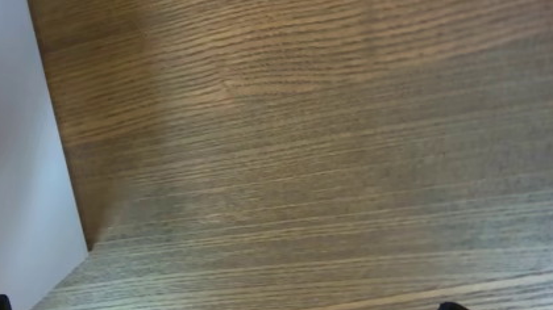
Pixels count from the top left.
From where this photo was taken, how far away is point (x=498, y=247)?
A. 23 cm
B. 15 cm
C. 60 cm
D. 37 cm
A
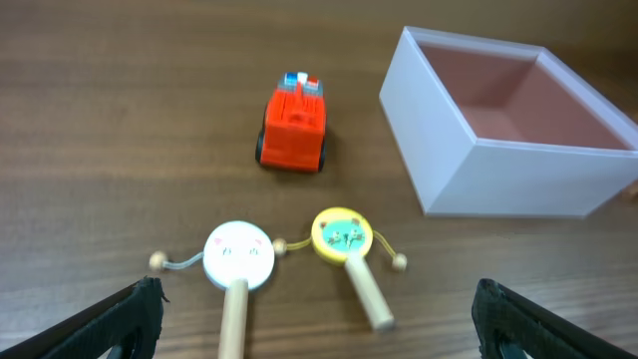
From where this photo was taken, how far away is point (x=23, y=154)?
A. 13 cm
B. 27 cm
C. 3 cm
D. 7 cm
B
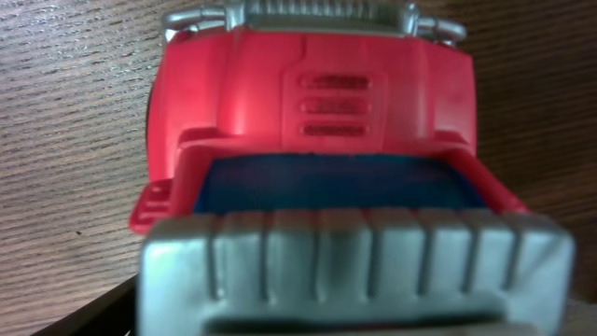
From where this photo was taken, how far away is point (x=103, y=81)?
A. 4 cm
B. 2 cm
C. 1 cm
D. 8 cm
D
